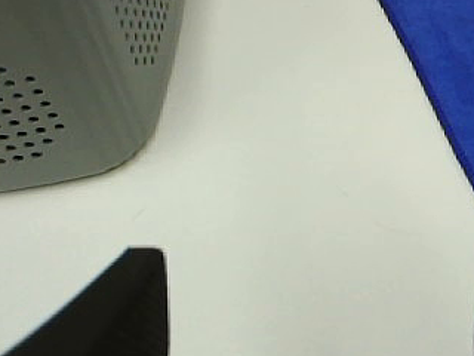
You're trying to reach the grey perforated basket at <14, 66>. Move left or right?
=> left
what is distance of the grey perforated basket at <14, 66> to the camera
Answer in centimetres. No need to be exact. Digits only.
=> 36
